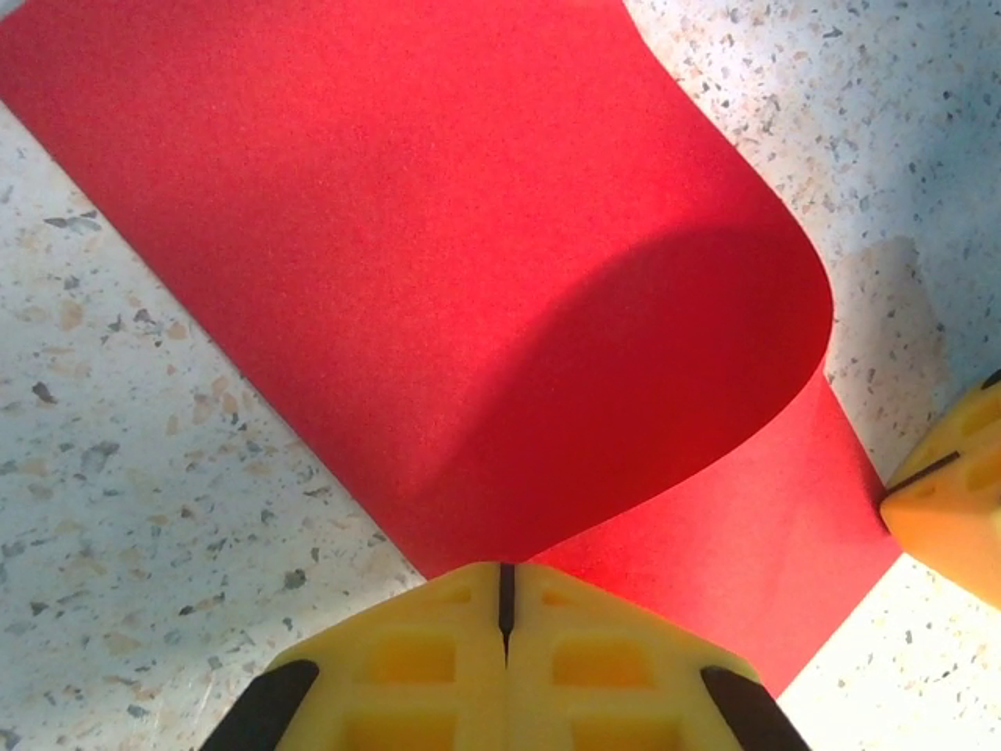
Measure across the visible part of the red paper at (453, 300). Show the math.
True span ≈ 10.0 cm
Edge pixels: (302, 434), (686, 97)
Span in pixels = √((686 − 302)² + (434 − 97)²) = 511 px
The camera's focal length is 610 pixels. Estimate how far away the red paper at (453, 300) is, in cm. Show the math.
Distance from the camera = focal length × true span / span in pixels = 610 × 10.0 / 511 = 11.9 cm
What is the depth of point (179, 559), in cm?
9.8
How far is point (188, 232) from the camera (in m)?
0.10
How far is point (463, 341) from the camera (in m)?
0.11
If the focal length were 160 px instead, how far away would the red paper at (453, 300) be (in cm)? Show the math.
Distance from the camera = focal length × true span / span in pixels = 160 × 10.0 / 511 = 3.1 cm
